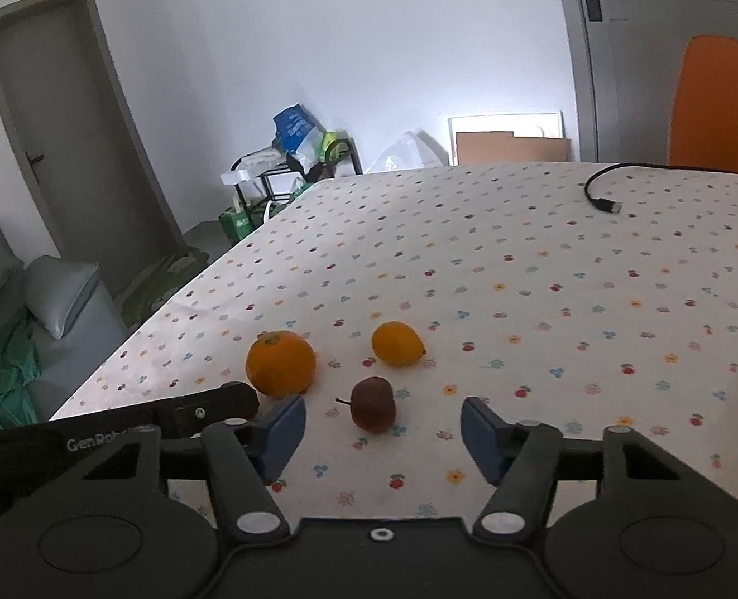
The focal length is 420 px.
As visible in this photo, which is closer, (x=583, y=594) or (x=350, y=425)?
(x=583, y=594)

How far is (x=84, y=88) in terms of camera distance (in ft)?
6.008

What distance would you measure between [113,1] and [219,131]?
1235 mm

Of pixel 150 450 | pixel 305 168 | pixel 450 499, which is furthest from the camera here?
pixel 305 168

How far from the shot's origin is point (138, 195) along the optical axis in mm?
2304

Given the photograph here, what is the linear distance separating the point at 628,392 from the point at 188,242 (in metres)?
2.719

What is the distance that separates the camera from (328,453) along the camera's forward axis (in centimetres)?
19.2

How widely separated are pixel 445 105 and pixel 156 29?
69.88 inches

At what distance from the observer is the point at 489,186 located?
1.295 feet

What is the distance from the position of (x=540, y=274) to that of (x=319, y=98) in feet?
5.933

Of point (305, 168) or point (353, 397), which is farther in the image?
point (305, 168)

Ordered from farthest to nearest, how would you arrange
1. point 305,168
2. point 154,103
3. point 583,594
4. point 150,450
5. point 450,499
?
point 154,103, point 305,168, point 450,499, point 150,450, point 583,594

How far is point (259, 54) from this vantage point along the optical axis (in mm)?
1740

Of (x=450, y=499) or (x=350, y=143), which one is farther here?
(x=350, y=143)

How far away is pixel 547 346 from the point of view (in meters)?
0.208

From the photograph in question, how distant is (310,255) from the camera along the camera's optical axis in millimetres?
370

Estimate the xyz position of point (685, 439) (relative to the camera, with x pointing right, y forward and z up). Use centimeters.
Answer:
(13.8, 13.6, -6.1)

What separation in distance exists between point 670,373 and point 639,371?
0.018 m

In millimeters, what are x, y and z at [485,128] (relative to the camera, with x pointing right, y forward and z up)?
(459, 1519, 683)

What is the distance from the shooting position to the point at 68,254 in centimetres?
197.6

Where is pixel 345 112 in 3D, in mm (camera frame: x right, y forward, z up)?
(-112, 1769, 851)

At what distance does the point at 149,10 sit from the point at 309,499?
8.893 feet

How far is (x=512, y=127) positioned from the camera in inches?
57.67
